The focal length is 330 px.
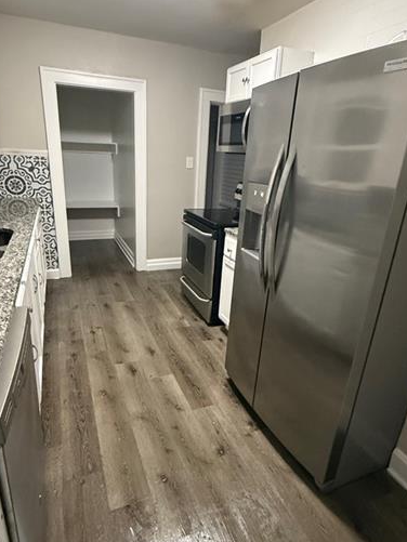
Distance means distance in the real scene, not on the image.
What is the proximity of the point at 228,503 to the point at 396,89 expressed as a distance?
5.66 feet

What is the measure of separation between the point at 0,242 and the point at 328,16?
2.60 m

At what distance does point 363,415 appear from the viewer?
4.67 ft

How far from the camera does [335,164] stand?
1.27 meters

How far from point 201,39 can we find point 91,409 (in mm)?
3433

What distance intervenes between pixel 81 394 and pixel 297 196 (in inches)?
66.8

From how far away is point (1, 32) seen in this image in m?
2.83

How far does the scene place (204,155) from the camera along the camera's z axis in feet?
12.9

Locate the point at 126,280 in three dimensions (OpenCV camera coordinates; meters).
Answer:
(-0.90, 0.11, 3.76)

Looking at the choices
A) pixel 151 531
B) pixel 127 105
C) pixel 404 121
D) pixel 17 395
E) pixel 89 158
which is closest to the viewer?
pixel 17 395

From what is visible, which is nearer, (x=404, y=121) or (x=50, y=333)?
(x=404, y=121)

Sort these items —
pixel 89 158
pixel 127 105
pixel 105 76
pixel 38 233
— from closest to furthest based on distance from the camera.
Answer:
pixel 38 233, pixel 105 76, pixel 127 105, pixel 89 158

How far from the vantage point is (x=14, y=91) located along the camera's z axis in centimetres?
299

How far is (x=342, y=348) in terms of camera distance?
1.30m

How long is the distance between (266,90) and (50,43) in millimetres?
2521

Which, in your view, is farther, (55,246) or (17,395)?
(55,246)

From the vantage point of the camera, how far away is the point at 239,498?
4.86ft

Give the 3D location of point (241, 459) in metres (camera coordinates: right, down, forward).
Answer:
(0.19, 0.96, 1.68)

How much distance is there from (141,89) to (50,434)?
10.7 ft

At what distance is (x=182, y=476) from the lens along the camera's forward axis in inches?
61.3

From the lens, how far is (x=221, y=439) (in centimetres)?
178

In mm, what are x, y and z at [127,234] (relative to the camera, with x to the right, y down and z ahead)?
(-1066, -506, 4508)

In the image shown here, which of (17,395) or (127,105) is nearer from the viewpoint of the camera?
(17,395)
